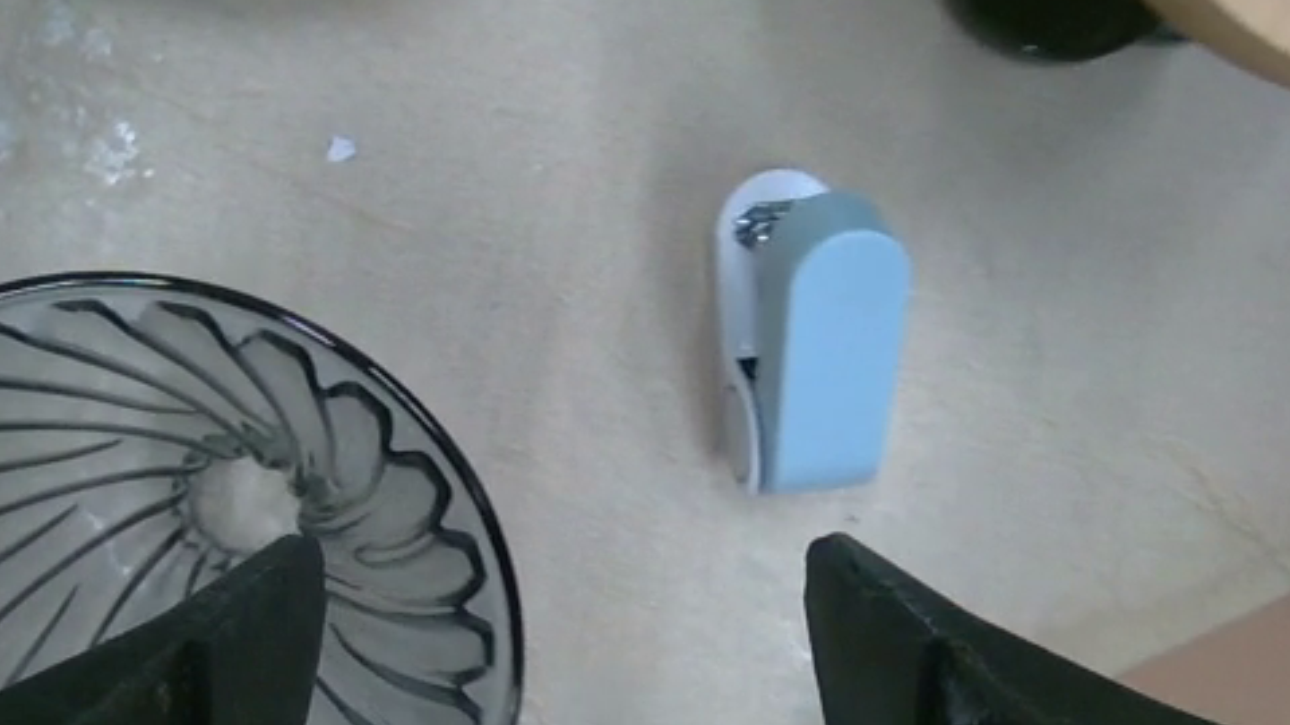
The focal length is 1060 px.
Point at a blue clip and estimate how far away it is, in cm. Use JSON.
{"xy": [812, 280], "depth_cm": 17.8}
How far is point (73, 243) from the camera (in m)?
0.22
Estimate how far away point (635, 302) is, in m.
0.23
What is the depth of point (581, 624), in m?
0.24
